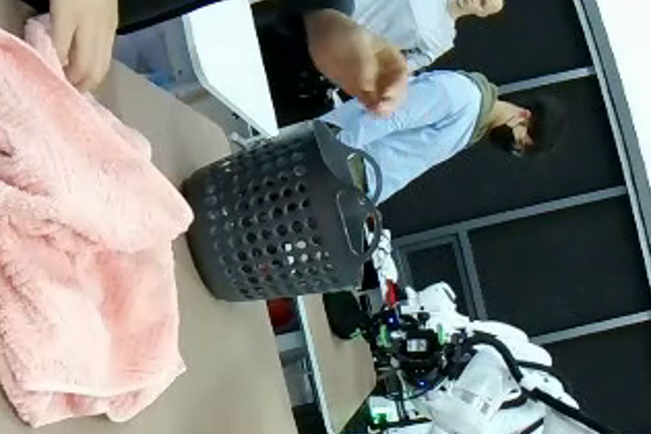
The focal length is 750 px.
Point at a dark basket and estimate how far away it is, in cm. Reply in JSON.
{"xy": [284, 211], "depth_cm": 91.4}
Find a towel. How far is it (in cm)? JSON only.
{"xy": [58, 236], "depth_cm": 56.5}
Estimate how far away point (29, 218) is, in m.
0.53
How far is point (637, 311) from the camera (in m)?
4.83
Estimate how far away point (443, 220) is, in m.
5.06
